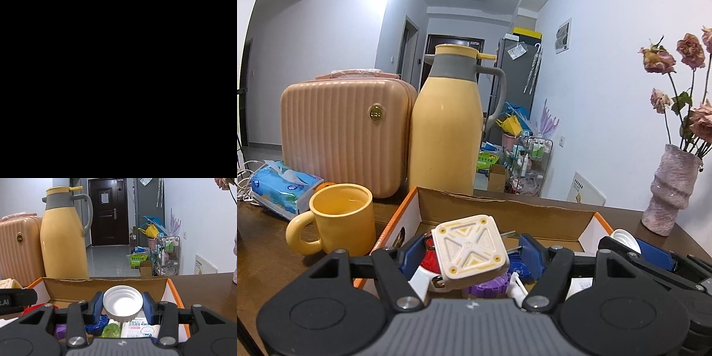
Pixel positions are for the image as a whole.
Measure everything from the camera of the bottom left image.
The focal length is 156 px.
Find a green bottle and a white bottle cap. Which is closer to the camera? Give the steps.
Green bottle: pixel (111, 330), depth ~ 24.9 cm
White bottle cap: pixel (122, 303), depth ~ 14.0 cm
Depths: 14.0 < 24.9
Closer to the camera: white bottle cap
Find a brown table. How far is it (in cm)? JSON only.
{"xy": [215, 295], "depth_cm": 37.5}
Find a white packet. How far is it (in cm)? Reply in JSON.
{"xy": [139, 329], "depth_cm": 22.6}
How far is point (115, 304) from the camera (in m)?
0.138
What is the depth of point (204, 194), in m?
1.111
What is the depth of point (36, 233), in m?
0.418
